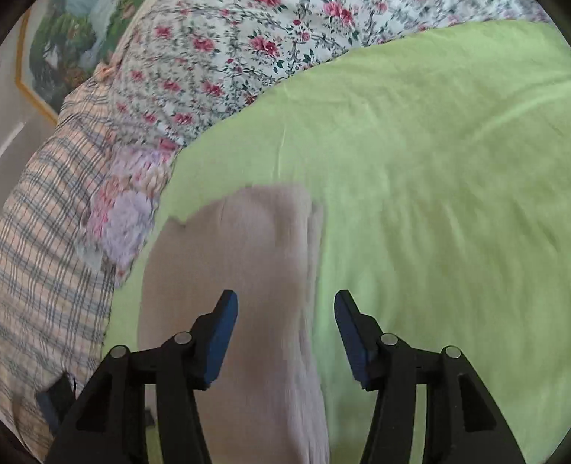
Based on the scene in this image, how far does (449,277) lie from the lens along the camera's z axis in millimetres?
128

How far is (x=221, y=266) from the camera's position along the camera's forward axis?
0.201 meters

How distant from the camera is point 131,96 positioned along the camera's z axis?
1.405 ft

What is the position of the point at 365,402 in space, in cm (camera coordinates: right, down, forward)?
(5.3, 11.3, 11.4)

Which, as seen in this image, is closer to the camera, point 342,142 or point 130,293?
point 342,142

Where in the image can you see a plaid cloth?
(38, 259)

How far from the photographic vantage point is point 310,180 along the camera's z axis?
26.5 cm

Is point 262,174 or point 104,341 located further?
point 104,341

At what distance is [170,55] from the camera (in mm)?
325

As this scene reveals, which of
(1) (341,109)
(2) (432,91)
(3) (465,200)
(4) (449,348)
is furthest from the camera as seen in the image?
(1) (341,109)

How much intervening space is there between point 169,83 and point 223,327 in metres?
0.540

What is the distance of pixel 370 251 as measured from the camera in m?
0.183

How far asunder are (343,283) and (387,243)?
0.164 ft

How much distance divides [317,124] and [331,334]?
0.869ft

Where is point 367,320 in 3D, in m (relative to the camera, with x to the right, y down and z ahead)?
(0.035, 0.037, 0.087)

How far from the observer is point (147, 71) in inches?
14.17

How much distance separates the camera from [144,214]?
1.823 feet

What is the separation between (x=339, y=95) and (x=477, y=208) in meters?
0.245
